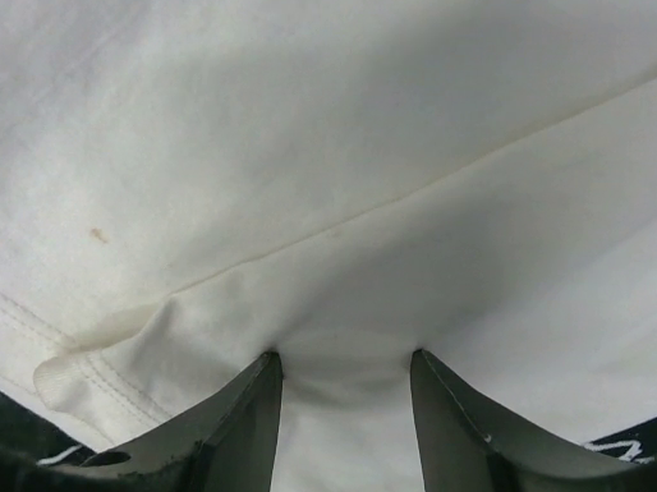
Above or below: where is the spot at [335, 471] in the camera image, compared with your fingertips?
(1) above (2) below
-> (2) below
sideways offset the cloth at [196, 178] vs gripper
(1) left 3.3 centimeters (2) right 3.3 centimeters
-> (1) left 3.3 centimeters
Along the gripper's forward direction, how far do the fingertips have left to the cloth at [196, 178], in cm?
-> 1.4 centimeters
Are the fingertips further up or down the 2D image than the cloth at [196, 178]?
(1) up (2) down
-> (2) down
